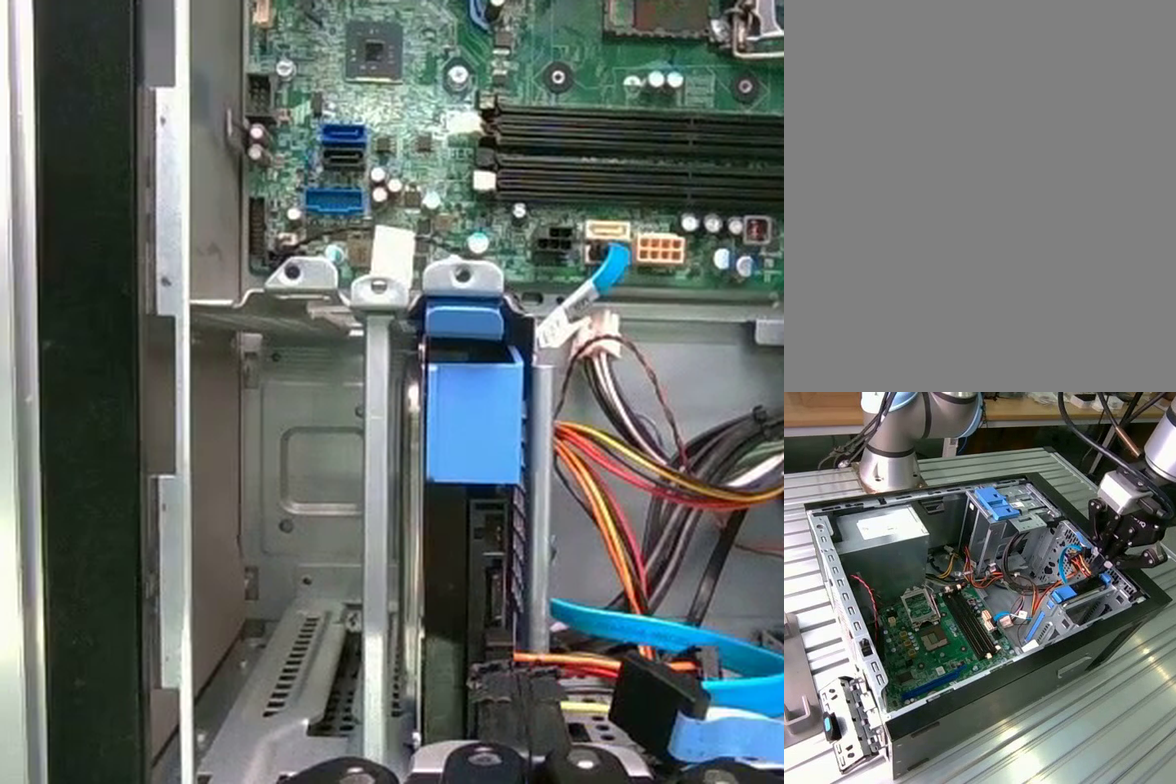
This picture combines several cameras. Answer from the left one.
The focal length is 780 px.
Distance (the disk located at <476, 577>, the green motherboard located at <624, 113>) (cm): 21
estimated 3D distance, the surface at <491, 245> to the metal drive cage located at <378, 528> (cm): 16
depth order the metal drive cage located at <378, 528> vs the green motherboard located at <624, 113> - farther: green motherboard
